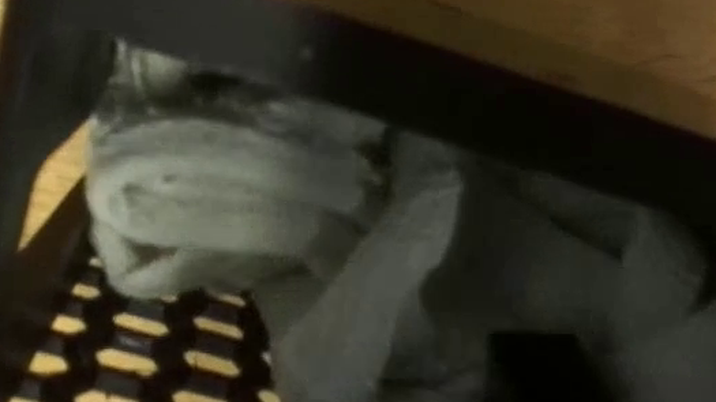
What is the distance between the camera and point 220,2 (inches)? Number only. 4.4
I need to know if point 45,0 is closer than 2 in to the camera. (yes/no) no
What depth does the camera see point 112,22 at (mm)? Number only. 111
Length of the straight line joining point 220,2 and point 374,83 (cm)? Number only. 2.0
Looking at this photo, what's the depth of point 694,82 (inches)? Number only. 10.0
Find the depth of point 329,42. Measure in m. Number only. 0.114
